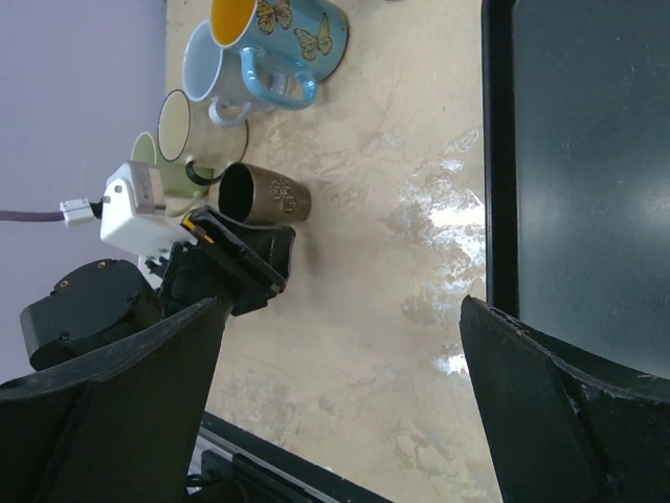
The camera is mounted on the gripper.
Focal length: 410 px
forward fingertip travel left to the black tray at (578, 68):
20.1 centimeters
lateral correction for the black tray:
16.5 centimeters to the right
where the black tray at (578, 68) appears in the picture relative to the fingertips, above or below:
above
